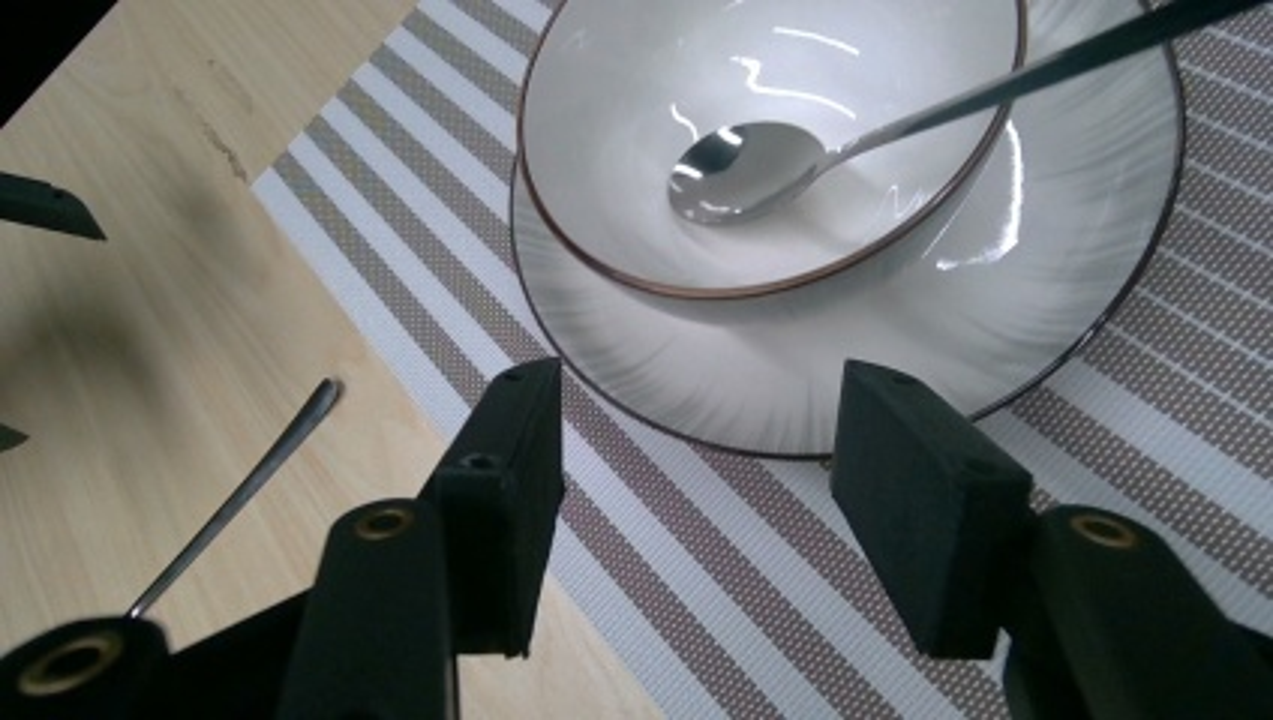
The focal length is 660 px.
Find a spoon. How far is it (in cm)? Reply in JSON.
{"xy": [755, 163], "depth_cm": 18.6}
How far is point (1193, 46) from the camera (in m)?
0.189
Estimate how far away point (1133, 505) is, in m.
0.162
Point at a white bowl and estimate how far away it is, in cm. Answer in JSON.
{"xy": [656, 70], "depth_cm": 18.8}
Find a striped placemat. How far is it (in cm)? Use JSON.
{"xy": [710, 562], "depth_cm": 19.2}
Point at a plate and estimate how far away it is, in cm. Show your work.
Location: (971, 307)
Opposite edges: (550, 340), (1163, 218)
Size in pixels = √((1163 - 550)² + (340 - 218)²) = 625 px
Real size ≈ 15.5 cm
Distance = focal length · real size / size in pixels = 660 · 15.5 / 625 = 16.4 cm
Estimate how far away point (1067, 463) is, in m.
0.169
